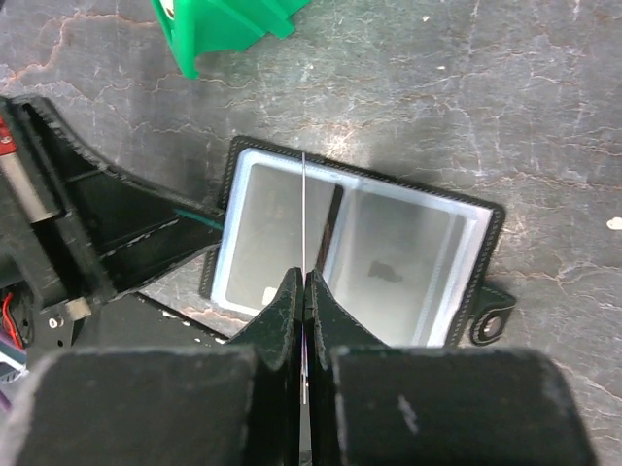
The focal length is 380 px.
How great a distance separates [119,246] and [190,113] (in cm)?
10.1

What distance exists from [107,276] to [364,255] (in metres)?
0.134

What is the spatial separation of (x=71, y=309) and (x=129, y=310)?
5.02 inches

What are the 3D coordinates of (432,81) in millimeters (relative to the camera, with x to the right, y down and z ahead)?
(64, -79, 196)

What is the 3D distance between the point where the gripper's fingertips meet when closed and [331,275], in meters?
0.074

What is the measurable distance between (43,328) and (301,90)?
0.283 metres

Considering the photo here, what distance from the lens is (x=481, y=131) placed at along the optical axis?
0.630ft

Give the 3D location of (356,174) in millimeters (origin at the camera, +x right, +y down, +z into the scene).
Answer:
(26, -34, 213)

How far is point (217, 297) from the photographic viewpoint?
0.237 m

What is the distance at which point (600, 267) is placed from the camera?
0.184 meters

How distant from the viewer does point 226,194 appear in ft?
0.786

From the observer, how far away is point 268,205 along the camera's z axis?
22.0cm

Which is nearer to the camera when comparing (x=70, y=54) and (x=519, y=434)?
(x=519, y=434)

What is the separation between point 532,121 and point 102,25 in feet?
0.901

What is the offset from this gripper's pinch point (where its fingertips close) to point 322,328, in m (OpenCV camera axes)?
(0.005, 0.005, -0.060)

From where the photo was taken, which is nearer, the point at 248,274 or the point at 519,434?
the point at 519,434

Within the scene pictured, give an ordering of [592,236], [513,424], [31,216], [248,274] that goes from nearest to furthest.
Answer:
[513,424] < [31,216] < [592,236] < [248,274]

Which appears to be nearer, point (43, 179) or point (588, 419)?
point (43, 179)

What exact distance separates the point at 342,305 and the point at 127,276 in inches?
4.67

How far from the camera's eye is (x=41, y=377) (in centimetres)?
3.3

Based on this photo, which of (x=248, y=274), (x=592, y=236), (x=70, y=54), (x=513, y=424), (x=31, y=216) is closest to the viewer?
(x=513, y=424)

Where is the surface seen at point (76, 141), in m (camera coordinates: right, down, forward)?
(-0.105, -0.042, 0.170)

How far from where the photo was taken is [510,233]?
0.195 m

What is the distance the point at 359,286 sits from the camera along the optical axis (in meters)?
0.219

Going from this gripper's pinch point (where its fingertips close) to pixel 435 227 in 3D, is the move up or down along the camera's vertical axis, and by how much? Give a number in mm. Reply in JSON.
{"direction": "up", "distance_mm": 21}

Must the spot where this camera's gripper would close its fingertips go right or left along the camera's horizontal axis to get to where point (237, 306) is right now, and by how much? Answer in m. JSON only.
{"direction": "left", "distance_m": 0.042}

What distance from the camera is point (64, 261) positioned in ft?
0.563
